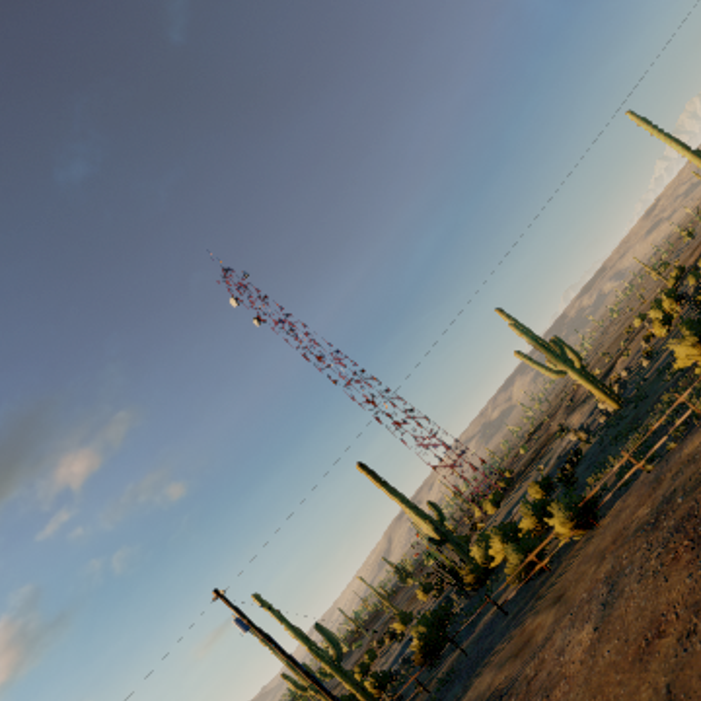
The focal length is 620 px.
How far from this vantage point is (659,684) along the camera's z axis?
784cm

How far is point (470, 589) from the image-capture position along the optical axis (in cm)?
3012

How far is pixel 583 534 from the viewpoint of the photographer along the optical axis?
64.0 feet

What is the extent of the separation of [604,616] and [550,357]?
83.9ft

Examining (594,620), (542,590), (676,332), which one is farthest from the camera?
(676,332)

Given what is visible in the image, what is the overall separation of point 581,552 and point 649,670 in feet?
34.3

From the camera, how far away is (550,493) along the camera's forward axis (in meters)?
34.6

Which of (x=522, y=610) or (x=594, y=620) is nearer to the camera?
(x=594, y=620)

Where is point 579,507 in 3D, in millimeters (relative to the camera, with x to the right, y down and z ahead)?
(7487, 5081, 19024)

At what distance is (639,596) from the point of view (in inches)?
418

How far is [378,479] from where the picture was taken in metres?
34.4

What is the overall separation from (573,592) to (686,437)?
5.60 meters

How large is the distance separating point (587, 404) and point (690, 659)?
7254 cm

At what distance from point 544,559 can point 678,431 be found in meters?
6.66

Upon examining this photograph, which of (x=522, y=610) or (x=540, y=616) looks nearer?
(x=540, y=616)

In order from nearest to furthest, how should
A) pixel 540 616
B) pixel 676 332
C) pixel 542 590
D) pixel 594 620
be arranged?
pixel 594 620, pixel 540 616, pixel 542 590, pixel 676 332

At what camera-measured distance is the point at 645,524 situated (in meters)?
13.8

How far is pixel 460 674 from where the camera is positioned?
20.9 meters

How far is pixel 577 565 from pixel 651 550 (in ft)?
19.3

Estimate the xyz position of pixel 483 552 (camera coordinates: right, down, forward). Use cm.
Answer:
(700, 1032, 3057)

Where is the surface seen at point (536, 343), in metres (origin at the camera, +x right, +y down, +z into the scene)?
(11.36, -0.33, 36.05)

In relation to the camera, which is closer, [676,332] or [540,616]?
[540,616]

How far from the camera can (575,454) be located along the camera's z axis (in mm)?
34298
